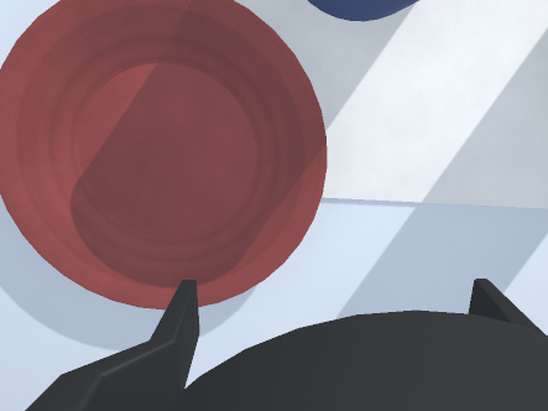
farther item, the surface at (74, 333) vs the surface at (243, 116): The surface at (74, 333).
3D dist the plate at (157, 141) to the surface at (243, 116): 1.9 in.
the surface at (155, 161)–the surface at (126, 198) distance: 1.1 in.
depth of the plate at (157, 141): 9.3 in.
the surface at (187, 102) → the surface at (74, 333) length: 6.4 in.
distance camera to the surface at (462, 199): 9.9 in.
true distance the surface at (462, 199) to the surface at (236, 177): 5.2 in.
depth at the surface at (187, 102): 9.1 in.
